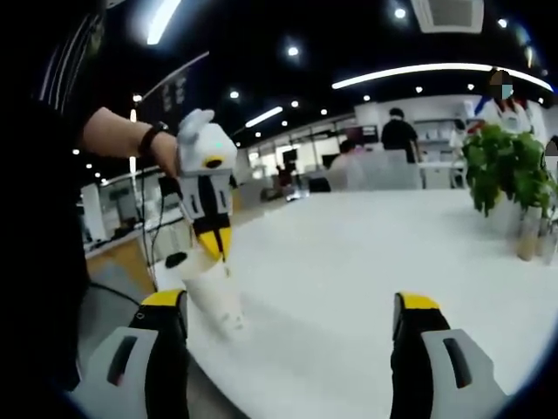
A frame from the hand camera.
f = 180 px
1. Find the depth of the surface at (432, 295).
21.6 centimeters.
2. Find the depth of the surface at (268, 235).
70.0 centimeters.
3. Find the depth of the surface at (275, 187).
576.2 centimeters.
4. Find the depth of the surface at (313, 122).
537.5 centimeters.
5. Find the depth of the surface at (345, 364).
16.2 centimeters.
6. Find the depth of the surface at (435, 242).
36.1 centimeters.
